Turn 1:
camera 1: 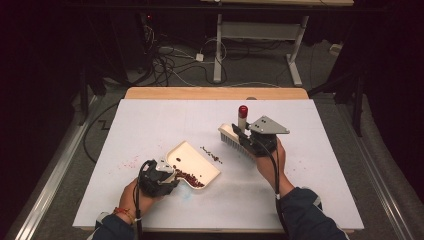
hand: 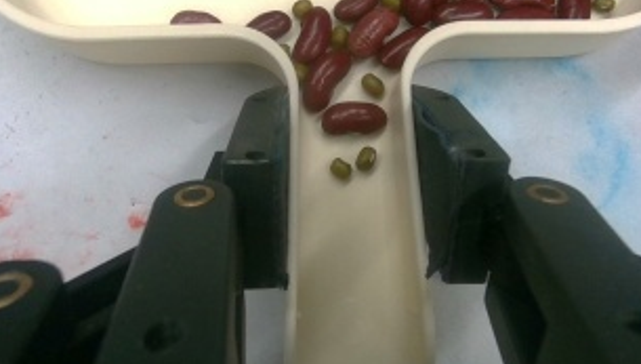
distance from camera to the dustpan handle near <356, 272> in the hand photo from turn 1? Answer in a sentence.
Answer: The depth of the dustpan handle near <356, 272> in the hand photo from turn 1 is 4.1 in.
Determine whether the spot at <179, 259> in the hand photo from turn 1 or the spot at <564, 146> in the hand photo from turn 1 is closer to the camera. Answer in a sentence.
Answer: The nearer to the camera, of the spot at <179, 259> in the hand photo from turn 1 and the spot at <564, 146> in the hand photo from turn 1, is the spot at <179, 259> in the hand photo from turn 1.
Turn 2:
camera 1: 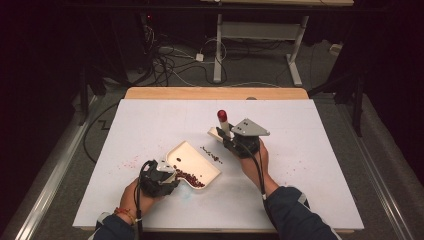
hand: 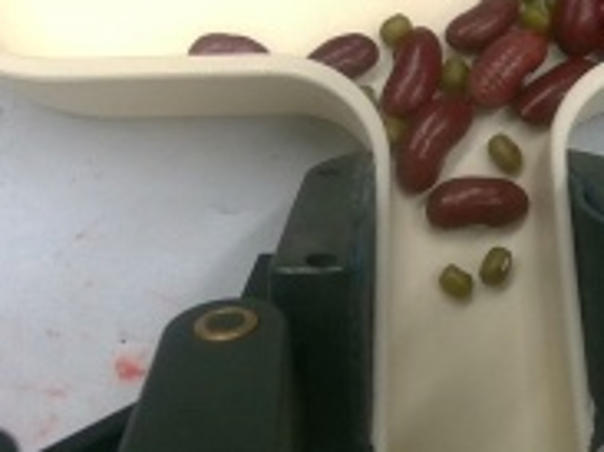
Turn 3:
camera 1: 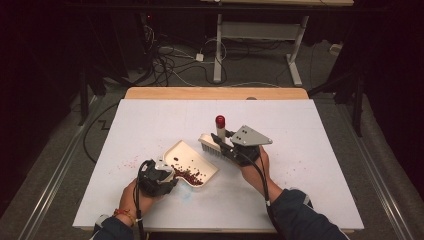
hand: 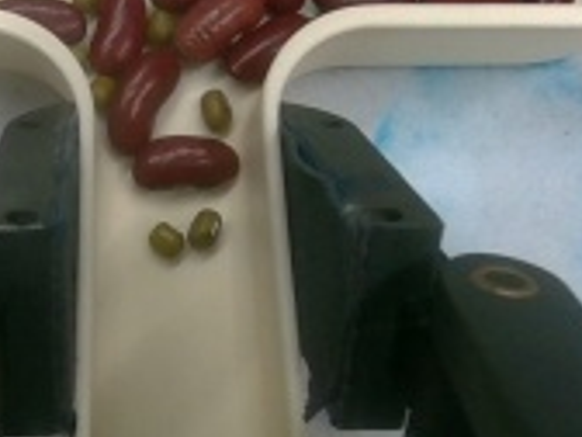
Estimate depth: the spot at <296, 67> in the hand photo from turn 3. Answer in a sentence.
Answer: Looking through the camera, the spot at <296, 67> in the hand photo from turn 3 is about 4.1 in away.
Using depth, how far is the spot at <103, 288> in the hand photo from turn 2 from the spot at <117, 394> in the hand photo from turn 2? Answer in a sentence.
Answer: Taking depth into account, the spot at <103, 288> in the hand photo from turn 2 and the spot at <117, 394> in the hand photo from turn 2 are 0.6 in apart.
